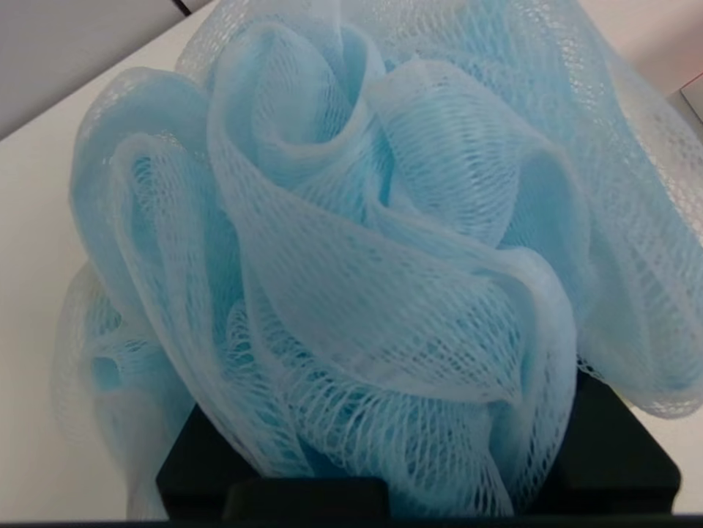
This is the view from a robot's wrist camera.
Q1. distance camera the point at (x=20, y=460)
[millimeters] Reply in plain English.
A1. From the viewpoint of this photo, the point at (x=20, y=460) is 245 millimeters away.

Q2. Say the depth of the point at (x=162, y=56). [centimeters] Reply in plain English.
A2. The point at (x=162, y=56) appears at a camera distance of 24.8 centimeters.

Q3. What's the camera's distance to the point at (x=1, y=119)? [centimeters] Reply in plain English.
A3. In camera coordinates, the point at (x=1, y=119) has a depth of 24.6 centimeters.

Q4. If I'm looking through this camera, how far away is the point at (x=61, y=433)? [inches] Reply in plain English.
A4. From the lens, the point at (x=61, y=433) is about 9.6 inches away.

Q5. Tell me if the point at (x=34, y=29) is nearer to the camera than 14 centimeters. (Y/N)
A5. N

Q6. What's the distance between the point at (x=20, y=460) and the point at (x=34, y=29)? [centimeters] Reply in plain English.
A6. The distance from the point at (x=20, y=460) to the point at (x=34, y=29) is 21.5 centimeters.

